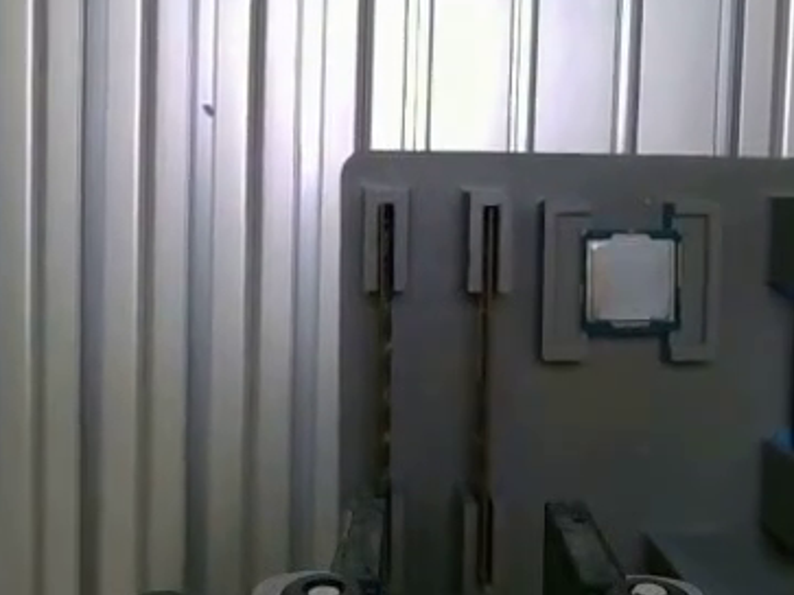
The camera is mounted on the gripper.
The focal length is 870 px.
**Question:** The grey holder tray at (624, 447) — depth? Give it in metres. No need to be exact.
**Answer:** Estimated at 0.32 metres.

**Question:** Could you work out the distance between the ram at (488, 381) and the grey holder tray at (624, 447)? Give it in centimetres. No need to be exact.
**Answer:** Close to 6 centimetres.

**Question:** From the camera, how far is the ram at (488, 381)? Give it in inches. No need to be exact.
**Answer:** 12 inches or so.

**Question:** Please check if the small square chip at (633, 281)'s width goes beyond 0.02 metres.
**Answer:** yes

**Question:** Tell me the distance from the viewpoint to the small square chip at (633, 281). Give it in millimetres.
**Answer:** Roughly 309 millimetres.

